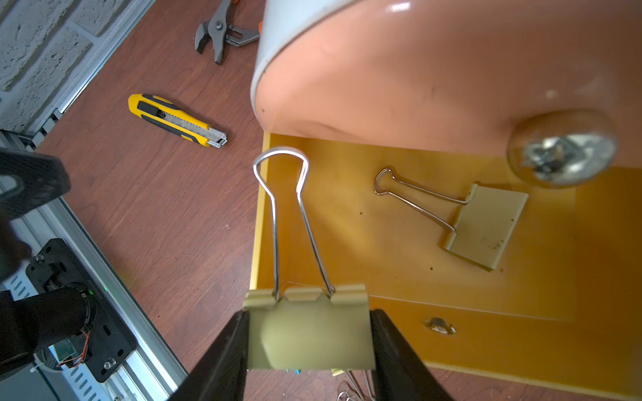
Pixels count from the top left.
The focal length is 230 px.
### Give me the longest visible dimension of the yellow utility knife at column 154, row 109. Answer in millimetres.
About 149 millimetres

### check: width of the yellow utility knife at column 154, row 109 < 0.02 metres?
No

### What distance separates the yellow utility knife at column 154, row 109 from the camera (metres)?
About 0.301 metres

